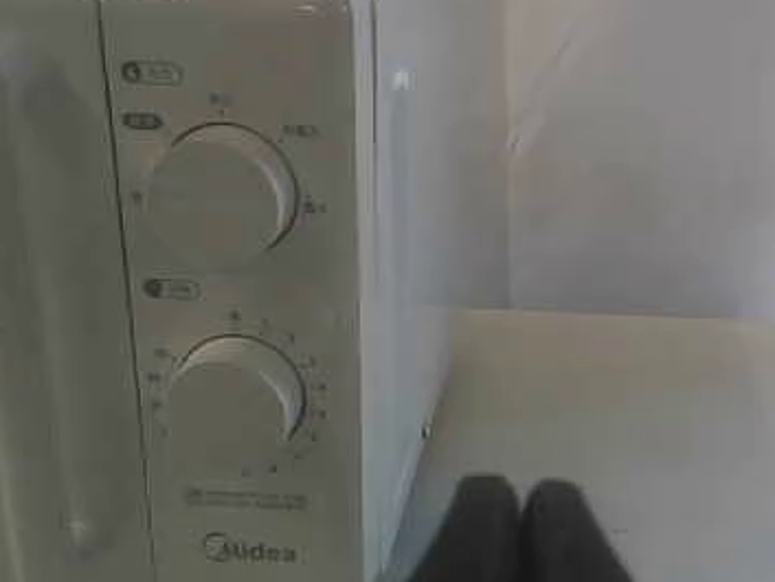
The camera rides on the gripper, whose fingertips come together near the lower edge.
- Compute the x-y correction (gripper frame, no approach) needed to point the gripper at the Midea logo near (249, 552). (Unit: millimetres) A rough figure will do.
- 82mm to the left and 129mm down
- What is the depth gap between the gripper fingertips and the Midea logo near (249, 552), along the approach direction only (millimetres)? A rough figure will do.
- 187mm
